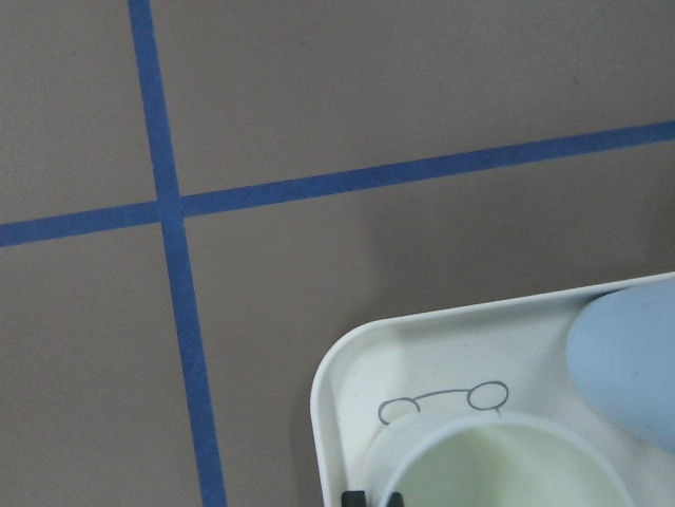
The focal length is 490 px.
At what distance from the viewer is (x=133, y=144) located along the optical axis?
0.728ft

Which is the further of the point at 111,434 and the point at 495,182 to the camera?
the point at 495,182

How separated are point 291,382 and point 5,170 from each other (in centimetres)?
15.7

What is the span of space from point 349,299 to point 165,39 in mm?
148

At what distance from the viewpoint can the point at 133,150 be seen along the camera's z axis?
222 mm

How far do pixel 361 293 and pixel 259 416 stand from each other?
70 mm

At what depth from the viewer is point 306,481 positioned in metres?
0.21

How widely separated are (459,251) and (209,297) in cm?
11.7

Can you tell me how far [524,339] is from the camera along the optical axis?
0.740 ft

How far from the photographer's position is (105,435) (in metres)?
0.21

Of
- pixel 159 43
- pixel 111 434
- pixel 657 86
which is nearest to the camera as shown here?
pixel 111 434

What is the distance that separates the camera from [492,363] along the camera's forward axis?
22.3 cm

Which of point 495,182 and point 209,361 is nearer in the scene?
point 209,361

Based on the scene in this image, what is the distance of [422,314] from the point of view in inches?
8.50

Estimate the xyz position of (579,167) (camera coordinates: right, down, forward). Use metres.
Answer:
(0.119, -0.044, 0.241)

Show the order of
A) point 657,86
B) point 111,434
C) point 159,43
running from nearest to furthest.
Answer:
point 111,434 < point 159,43 < point 657,86

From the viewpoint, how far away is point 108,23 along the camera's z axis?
227 millimetres

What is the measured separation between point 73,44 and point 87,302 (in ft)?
0.39

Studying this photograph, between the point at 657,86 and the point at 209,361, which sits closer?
the point at 209,361

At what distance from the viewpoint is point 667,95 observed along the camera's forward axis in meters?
0.25

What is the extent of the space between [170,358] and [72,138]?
0.354ft

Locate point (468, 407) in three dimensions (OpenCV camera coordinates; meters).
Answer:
(0.059, 0.068, 0.220)

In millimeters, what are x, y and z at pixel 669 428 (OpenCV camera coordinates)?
(104, 54, 153)
